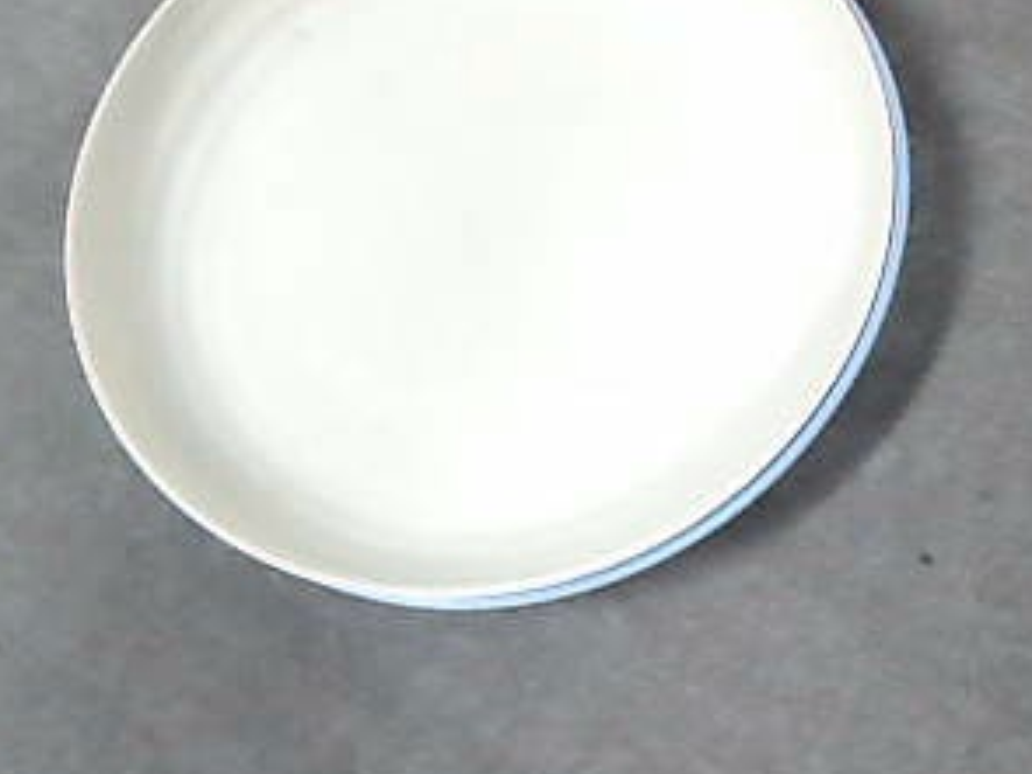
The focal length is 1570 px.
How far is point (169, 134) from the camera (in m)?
0.425
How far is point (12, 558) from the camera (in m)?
0.420
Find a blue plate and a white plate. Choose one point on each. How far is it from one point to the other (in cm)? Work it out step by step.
Blue plate: pixel (886, 215), depth ~ 36.0 cm
White plate: pixel (488, 215), depth ~ 40.6 cm
Gap in the image plane ~ 9.3 cm
Depth gap = 40.6 - 36.0 = 4.6 cm
Straight-line distance = sqrt(gap in the image plane**2 + depth gap**2) = sqrt(9.3**2 + 4.6**2) = 10.4 cm
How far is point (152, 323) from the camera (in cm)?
40.8
